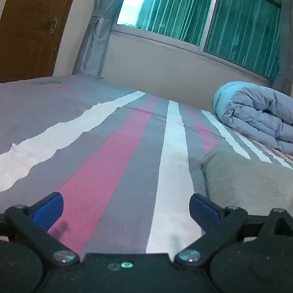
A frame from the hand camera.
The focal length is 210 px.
Question: Does the camera see the rolled blue-grey duvet at (x=266, y=117) from a shorter distance than the striped bed at (x=104, y=151)?
Answer: No

Question: Give the depth of the brown door at (x=33, y=17) relative to the camera.
Answer: 1.47 m

Question: How far does the surface at (x=112, y=37) lie from the point of view of this shot?
Answer: 1.59 m

Question: How far does the camera sit from the surface at (x=198, y=56)?
Answer: 1.63 m

Question: Distance of the surface at (x=119, y=83) from the lens?
Answer: 1.70 m

